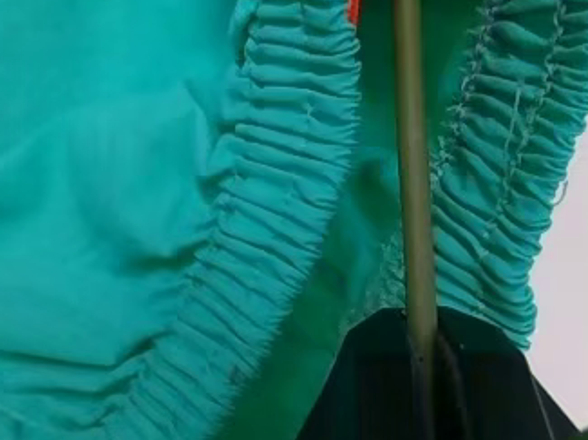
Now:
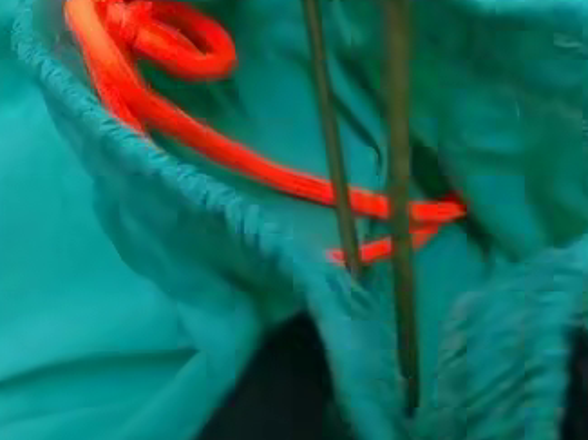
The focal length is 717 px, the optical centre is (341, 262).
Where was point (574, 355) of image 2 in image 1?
on the gripper
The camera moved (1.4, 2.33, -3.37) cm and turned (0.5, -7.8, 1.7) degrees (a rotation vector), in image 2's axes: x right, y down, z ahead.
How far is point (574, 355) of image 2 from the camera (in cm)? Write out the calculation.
Same point in image 1: it moves with the camera, so can't triangulate
Depth ~ 6.8 cm
